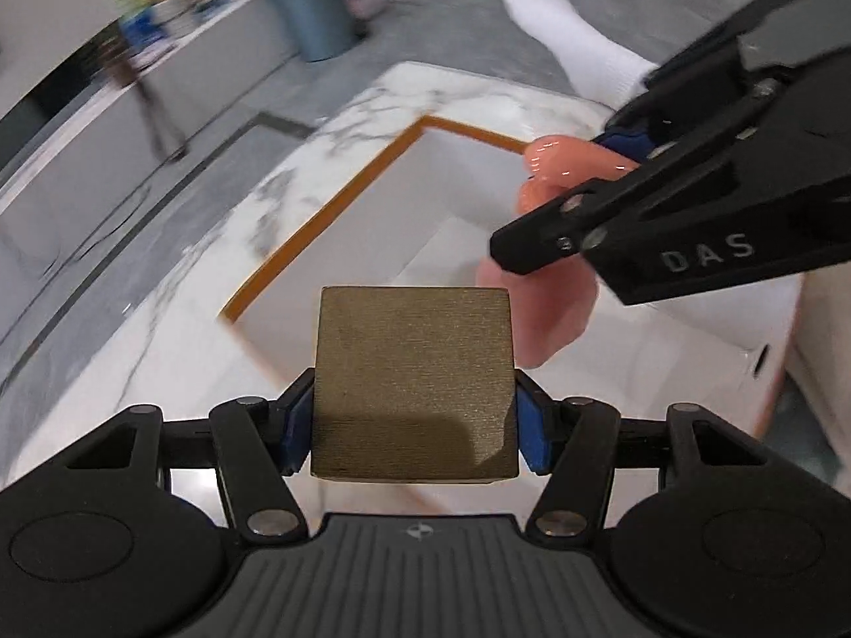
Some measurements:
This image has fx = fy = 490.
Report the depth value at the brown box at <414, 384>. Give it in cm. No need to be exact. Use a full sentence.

From where the picture was taken, the brown box at <414, 384> is about 13 cm away.

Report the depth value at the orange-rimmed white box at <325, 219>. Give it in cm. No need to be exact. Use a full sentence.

From where the picture was taken, the orange-rimmed white box at <325, 219> is about 30 cm away.

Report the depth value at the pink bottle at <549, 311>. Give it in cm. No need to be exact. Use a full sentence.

From where the picture was taken, the pink bottle at <549, 311> is about 15 cm away.

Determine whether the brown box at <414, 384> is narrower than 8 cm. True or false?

True.

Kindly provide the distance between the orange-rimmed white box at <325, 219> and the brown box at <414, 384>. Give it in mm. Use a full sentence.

The estimated distance from the brown box at <414, 384> to the orange-rimmed white box at <325, 219> is 196 mm.

